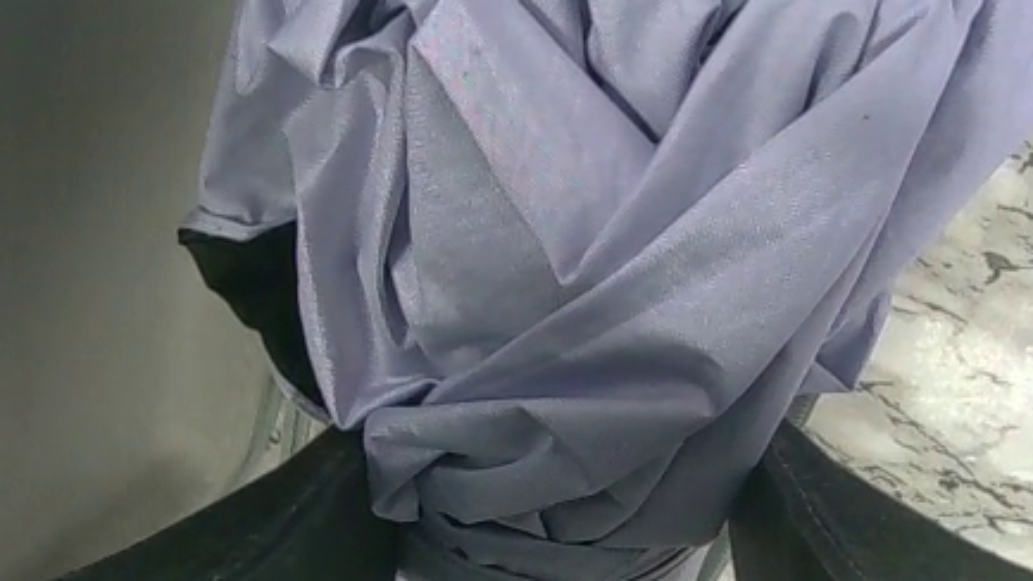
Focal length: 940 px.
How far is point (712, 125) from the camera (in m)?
0.098
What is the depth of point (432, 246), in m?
0.102
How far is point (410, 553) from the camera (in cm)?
12.6
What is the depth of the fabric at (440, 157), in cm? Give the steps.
True span ≈ 7.6 cm
Edge pixels: (237, 25), (803, 394)
Apparent span = √((803 - 237)² + (394 - 25)²) = 676 px
Distance from the camera = focal length × true span / apparent span = 940 × 7.6 / 676 = 10.6 cm
